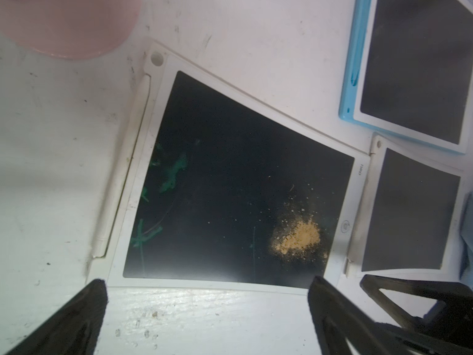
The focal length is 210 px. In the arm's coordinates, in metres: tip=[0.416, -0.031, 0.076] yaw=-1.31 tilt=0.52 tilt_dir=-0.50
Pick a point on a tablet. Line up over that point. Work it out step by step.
Tablet: at (237, 202)
Spot straight below the gripper: (175, 231)
Offset right in the picture ≈ 0.055 m
Offset up in the picture ≈ 0.016 m
Picture right, in the arm's axes = (cos(yaw), sin(yaw)) = (cos(-1.31), sin(-1.31)) = (0.258, -0.966)
Picture up, in the arm's axes = (-sin(yaw), cos(yaw)) = (0.966, 0.258)
Move = offset right · picture right + offset up · picture up = 0.055 · (0.258, -0.966) + 0.016 · (0.966, 0.258) = (0.030, -0.049) m
Target = tip + move = (0.416, -0.031) + (0.030, -0.049) = (0.446, -0.080) m
Distance to move = √(0.030² + (-0.049)²) = 0.057 m
Lined up to begin with (within 0.02 m)? 0.057 ≥ 0.02, so no
